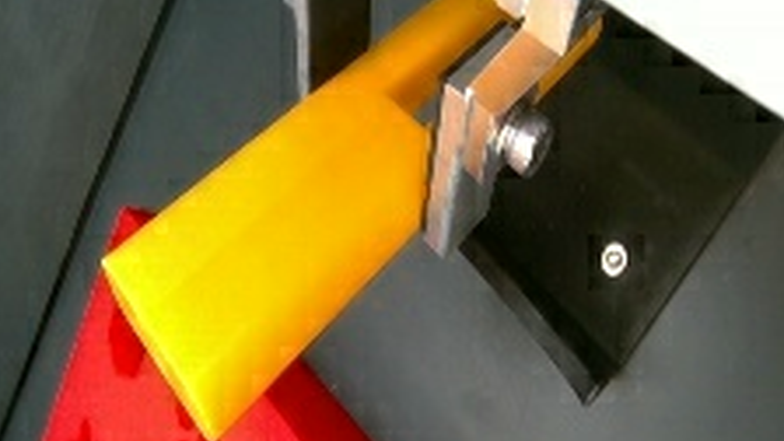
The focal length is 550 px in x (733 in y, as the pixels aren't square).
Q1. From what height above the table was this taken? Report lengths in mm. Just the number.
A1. 258

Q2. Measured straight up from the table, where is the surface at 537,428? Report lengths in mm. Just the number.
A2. 0

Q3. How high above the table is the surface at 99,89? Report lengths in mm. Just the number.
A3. 21

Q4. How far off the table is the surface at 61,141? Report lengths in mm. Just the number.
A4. 29

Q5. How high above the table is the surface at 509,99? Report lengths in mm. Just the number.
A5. 145

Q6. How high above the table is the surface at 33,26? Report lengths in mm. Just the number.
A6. 59

